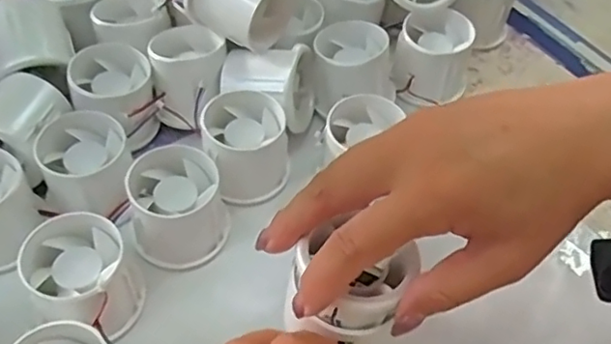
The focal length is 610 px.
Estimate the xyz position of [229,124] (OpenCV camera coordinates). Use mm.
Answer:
(-48, -30, 381)

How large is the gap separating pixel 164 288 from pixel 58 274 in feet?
0.203

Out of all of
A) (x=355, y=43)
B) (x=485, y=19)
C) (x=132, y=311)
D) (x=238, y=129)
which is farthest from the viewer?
(x=485, y=19)

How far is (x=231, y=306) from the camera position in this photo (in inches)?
13.54

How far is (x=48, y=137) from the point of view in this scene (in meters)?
0.357

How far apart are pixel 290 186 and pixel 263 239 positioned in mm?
110

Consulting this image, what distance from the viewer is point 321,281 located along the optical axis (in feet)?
0.805

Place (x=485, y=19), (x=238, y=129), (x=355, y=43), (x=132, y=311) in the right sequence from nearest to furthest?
(x=132, y=311)
(x=238, y=129)
(x=355, y=43)
(x=485, y=19)

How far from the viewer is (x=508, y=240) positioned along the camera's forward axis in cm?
24.0

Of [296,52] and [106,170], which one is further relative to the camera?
[296,52]

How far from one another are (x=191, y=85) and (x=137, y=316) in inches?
5.83

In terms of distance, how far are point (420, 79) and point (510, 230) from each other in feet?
0.692

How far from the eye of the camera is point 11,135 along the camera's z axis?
0.346 meters

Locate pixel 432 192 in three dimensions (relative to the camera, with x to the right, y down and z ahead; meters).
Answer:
(0.049, 0.008, 0.231)

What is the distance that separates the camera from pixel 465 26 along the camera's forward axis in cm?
43.3

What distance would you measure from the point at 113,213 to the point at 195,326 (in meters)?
0.081

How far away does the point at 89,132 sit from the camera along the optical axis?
1.211 ft

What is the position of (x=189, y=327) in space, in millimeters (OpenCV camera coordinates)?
(-64, 86, 334)

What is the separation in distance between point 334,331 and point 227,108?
16.5cm

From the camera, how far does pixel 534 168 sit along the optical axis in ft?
0.758

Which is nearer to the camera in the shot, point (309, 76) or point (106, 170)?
point (106, 170)

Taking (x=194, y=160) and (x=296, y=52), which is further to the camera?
(x=296, y=52)

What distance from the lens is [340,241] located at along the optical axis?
0.789 feet
